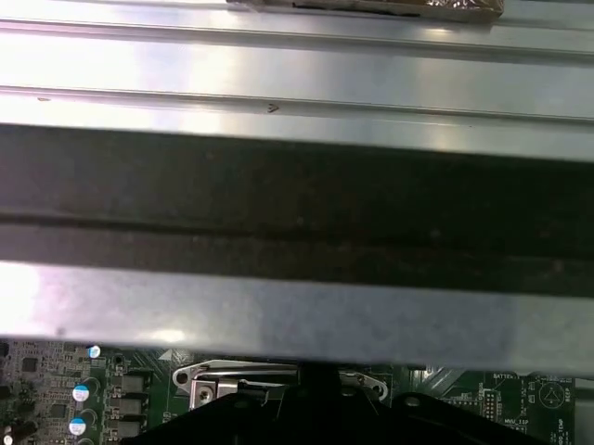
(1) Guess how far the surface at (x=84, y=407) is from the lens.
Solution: 0.17 m.
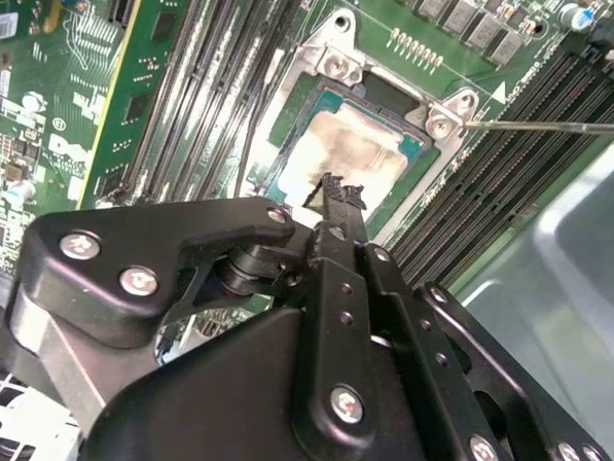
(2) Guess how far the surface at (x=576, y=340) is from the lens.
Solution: 0.15 m.
